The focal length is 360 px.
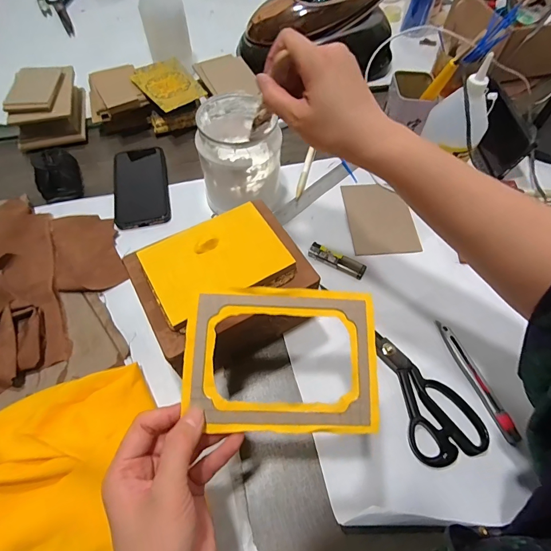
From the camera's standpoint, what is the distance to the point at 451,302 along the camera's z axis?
46.3 cm

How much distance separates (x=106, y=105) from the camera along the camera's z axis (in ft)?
1.961

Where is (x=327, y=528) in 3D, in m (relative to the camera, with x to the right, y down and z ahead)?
(0.051, 0.248, 0.347)

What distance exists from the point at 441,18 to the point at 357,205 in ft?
2.142

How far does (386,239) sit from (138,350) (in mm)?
371

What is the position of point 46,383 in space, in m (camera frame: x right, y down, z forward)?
(-0.270, 0.127, 0.419)

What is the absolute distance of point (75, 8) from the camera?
0.877 metres

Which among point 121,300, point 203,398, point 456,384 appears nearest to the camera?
point 203,398

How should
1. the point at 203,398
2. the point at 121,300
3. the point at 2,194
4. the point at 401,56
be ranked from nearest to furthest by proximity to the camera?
the point at 203,398, the point at 121,300, the point at 2,194, the point at 401,56

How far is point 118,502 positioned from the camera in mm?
236

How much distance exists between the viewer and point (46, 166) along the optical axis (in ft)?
1.807

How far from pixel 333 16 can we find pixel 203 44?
30.0 cm

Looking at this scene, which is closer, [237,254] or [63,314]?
[237,254]

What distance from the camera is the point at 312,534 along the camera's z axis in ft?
1.137

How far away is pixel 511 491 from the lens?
0.366 metres

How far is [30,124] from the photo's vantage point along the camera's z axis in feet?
1.997

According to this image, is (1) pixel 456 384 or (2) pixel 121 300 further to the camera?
(2) pixel 121 300

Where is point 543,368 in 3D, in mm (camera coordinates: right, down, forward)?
(218, 76, 289)

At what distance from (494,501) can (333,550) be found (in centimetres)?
17.1

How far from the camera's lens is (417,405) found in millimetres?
407

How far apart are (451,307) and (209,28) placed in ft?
2.670
